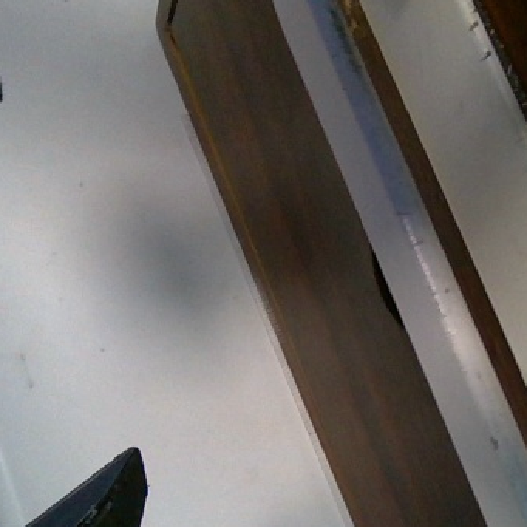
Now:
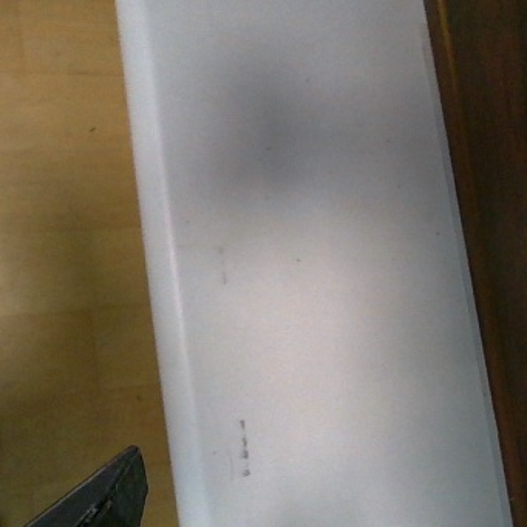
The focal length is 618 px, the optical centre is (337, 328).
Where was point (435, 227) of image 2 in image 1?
[231, 292]
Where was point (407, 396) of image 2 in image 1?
[236, 451]
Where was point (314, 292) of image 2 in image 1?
[125, 376]
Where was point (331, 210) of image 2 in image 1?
[128, 297]
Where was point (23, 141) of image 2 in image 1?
out of view
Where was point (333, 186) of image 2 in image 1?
[125, 274]
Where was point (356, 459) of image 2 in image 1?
[197, 523]
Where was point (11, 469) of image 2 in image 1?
out of view
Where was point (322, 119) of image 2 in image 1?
[103, 216]
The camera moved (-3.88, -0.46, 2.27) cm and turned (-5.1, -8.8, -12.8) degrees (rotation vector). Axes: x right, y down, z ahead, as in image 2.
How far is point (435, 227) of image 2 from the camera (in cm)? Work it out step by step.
Same point in image 1: (231, 292)
Lens distortion: small
Without the rotation = (231, 292) rotated by (5.1, 8.8, 12.8) degrees = (342, 225)
Parallax in x = 342 - 435 = -93 px
Pixels from centre = 342 - 337 = 5 px
Depth = (focal length * move right - pixels from centre * move ahead) / parallax = (618 * (-3.88) - 5 * 2.27) / (-93) = (-2397.84 - 11.35) / (-93) = -2409.19 / (-93) = 25.9 cm
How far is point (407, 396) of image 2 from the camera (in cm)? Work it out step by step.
Same point in image 1: (236, 451)
Lens distortion: small
Without the rotation = (236, 451) rotated by (5.1, 8.8, 12.8) degrees = (314, 379)
Parallax in x = 314 - 407 = -93 px
Pixels from centre = 314 - 337 = -23 px
Depth = (focal length * move right - pixels from centre * move ahead) / parallax = (618 * (-3.88) - (-23) * 2.27) / (-93) = (-2397.84 - (-52.21)) / (-93) = -2345.63 / (-93) = 25.2 cm
